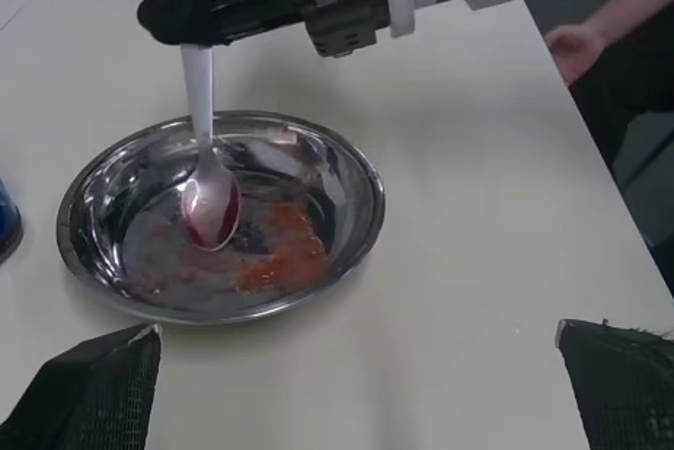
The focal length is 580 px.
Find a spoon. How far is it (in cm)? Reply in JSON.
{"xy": [208, 192], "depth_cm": 27.8}
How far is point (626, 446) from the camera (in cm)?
7.9
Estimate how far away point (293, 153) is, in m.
0.29
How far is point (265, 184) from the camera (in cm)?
28.3
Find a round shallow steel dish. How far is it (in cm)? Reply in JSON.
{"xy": [125, 243], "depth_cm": 25.9}
